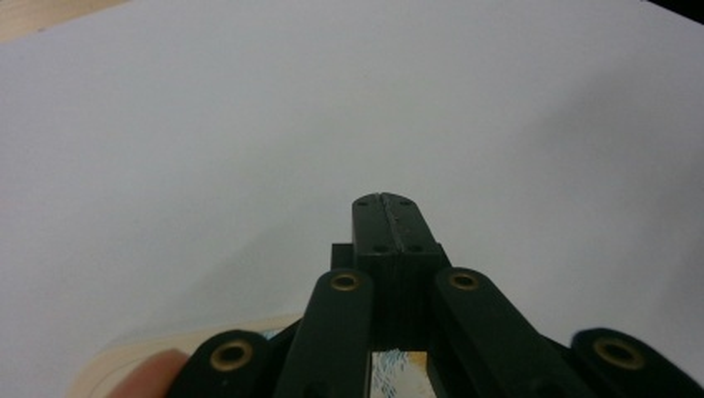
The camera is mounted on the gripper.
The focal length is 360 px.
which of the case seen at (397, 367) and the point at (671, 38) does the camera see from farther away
The point at (671, 38).

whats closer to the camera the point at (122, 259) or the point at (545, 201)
The point at (122, 259).

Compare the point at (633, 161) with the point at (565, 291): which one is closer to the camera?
The point at (565, 291).

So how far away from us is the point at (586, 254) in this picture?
0.187 m.

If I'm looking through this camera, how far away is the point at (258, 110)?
0.224 m.

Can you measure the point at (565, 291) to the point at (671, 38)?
0.264 m.

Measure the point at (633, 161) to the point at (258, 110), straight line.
0.233 m.

